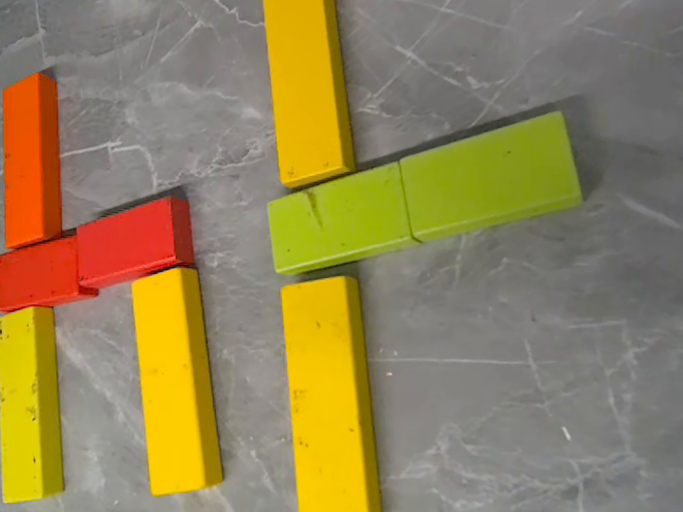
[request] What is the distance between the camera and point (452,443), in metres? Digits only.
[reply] 0.251
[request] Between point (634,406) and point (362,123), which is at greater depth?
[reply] point (362,123)
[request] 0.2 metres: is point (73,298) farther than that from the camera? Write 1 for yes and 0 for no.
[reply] 1
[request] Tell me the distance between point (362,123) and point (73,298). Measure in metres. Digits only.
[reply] 0.167
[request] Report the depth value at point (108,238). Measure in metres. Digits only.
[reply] 0.306
